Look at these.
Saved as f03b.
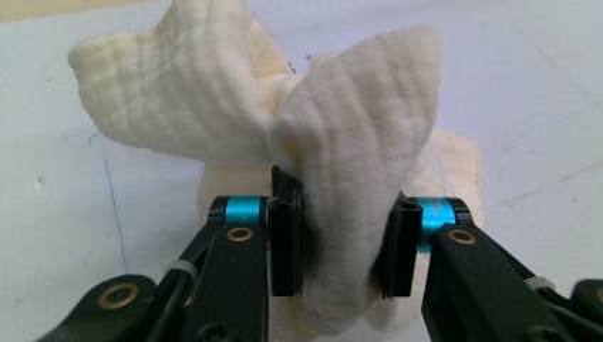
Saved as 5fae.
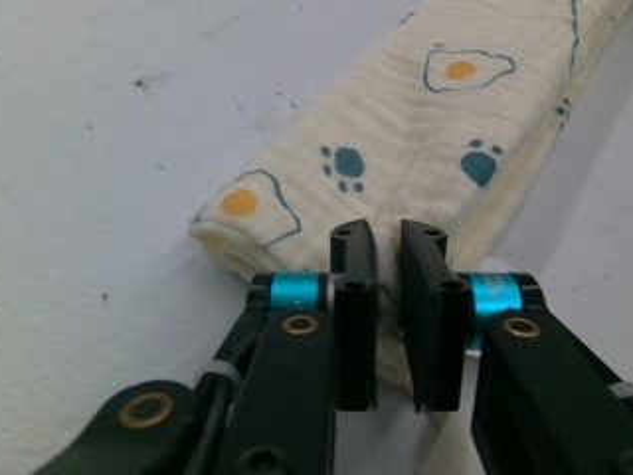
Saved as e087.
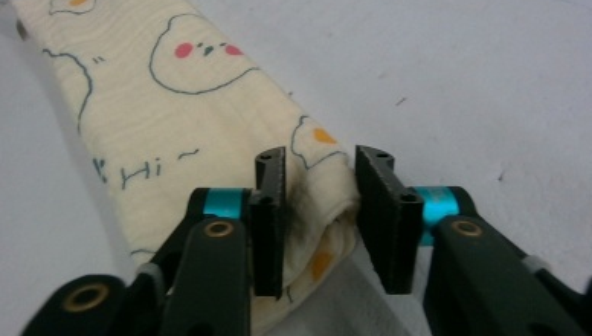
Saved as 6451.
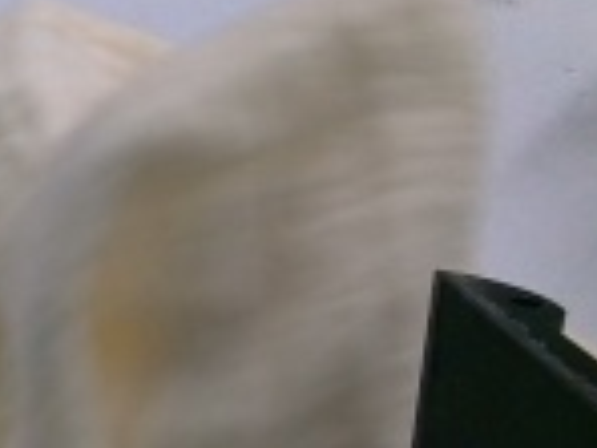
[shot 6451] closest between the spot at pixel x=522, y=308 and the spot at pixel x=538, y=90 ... the spot at pixel x=522, y=308
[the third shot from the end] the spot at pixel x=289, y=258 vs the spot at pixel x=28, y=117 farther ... the spot at pixel x=28, y=117
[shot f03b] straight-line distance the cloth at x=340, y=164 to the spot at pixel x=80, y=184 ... 156 mm
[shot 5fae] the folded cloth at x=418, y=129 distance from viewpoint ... 139 mm
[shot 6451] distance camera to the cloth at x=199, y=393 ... 122 mm
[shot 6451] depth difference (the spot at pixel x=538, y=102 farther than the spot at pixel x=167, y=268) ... 192 mm
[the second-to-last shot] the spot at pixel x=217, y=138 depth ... 115 mm
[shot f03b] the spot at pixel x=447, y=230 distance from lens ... 75 mm
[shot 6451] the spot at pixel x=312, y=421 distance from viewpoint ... 122 mm
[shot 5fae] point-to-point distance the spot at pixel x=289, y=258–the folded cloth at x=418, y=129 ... 69 mm
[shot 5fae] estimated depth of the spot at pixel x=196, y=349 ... 115 mm
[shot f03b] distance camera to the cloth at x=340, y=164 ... 81 mm
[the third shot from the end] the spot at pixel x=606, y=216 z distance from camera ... 151 mm
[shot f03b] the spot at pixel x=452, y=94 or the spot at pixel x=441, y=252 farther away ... the spot at pixel x=452, y=94
